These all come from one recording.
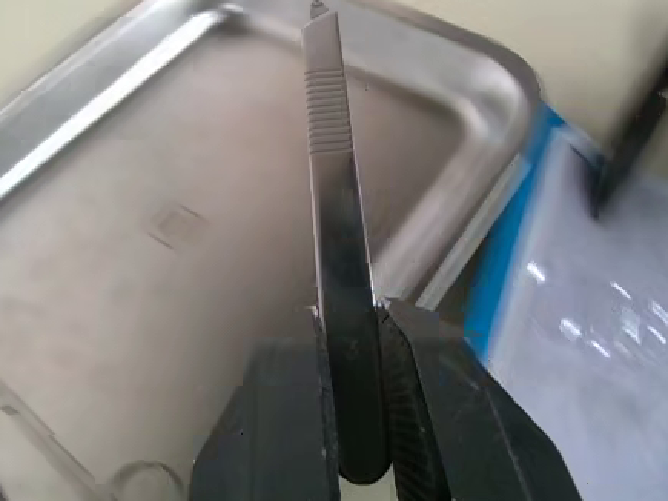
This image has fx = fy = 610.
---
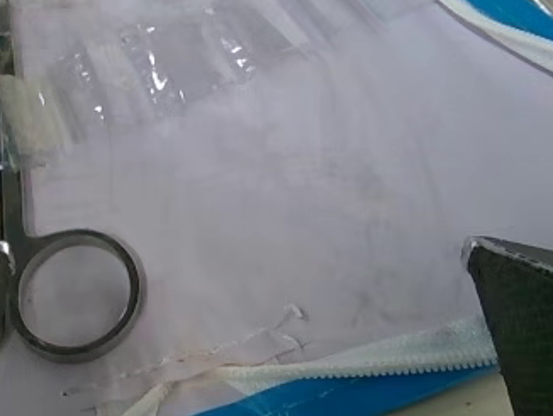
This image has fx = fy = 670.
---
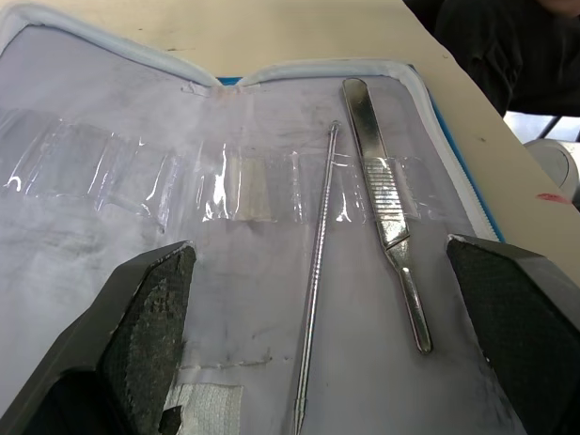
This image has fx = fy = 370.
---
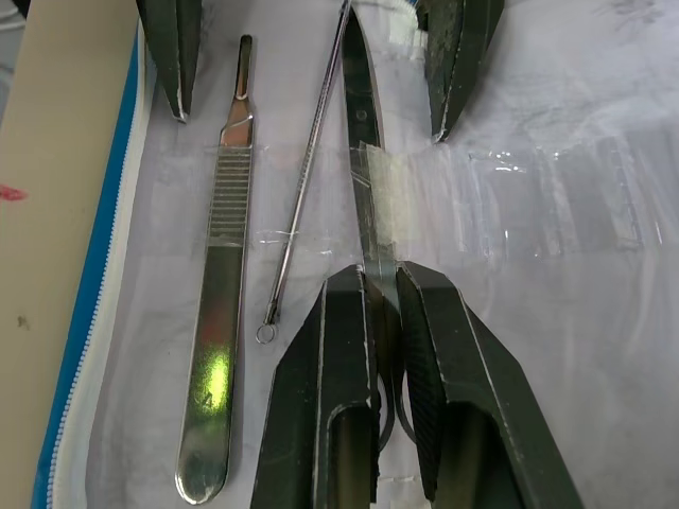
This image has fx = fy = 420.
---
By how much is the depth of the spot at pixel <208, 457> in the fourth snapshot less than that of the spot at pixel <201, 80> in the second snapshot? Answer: 1.7 inches
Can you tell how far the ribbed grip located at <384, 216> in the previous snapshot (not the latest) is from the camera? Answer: 4.4 inches
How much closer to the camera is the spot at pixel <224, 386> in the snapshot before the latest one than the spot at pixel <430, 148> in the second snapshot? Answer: 1.7 inches
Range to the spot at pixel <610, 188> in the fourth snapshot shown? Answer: 4.5 inches
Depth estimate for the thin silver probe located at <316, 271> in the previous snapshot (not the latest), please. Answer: 3.9 inches
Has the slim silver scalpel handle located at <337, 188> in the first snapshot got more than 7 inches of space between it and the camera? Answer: Nope
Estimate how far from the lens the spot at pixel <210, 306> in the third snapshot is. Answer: 3.6 inches
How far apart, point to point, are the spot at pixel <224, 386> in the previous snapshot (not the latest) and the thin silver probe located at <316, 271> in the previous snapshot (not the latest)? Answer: 1.4 inches
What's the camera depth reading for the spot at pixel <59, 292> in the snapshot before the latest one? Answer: 3.4 inches
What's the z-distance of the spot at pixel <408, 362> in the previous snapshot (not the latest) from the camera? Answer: 3.3 inches
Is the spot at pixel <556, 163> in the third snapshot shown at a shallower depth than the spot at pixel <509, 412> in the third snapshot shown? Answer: Nope
